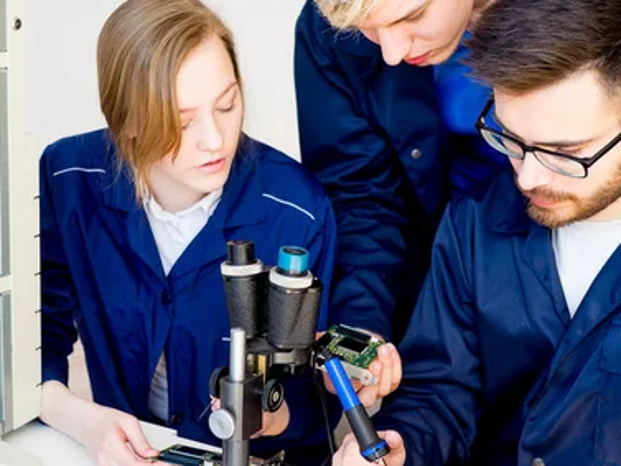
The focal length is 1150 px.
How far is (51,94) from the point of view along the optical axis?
3.85 metres

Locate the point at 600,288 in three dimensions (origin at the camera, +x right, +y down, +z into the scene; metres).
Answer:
(0.41, 0.08, 1.61)

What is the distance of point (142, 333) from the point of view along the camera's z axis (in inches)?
78.2

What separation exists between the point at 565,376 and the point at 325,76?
2.58ft

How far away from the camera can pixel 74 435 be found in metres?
1.61

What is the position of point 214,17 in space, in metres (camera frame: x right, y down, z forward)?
(-0.16, -0.37, 1.96)

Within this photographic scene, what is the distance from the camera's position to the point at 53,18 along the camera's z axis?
12.5 ft

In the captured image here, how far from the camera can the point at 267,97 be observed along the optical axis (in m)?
3.60

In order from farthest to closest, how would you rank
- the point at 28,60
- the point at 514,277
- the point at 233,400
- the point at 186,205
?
the point at 28,60
the point at 186,205
the point at 514,277
the point at 233,400

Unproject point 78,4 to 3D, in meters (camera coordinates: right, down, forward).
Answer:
(-0.77, -0.75, 3.79)

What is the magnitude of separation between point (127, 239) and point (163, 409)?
12.2 inches

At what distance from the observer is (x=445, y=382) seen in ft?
5.79

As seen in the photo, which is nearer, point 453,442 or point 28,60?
point 453,442

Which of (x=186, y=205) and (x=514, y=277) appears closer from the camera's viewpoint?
(x=514, y=277)

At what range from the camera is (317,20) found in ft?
6.90

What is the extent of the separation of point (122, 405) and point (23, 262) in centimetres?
55

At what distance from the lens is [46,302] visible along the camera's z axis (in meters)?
2.01

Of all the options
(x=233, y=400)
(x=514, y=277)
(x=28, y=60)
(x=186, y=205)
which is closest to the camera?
(x=233, y=400)

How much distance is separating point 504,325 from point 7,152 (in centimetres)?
76

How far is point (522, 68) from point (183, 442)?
27.4 inches

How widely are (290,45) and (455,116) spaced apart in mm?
1594

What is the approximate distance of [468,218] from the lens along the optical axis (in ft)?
5.88

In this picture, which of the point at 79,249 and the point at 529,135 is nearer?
the point at 529,135
